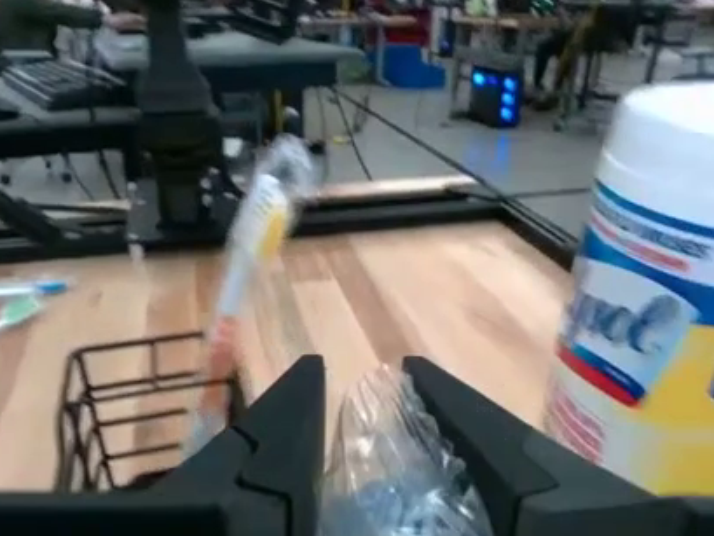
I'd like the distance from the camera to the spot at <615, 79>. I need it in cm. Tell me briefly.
Estimated at 482.5 cm.
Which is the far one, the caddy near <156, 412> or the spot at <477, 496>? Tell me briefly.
My answer is the caddy near <156, 412>.
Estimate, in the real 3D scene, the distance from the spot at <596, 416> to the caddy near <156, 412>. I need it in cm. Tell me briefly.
I'd say 26.2 cm.
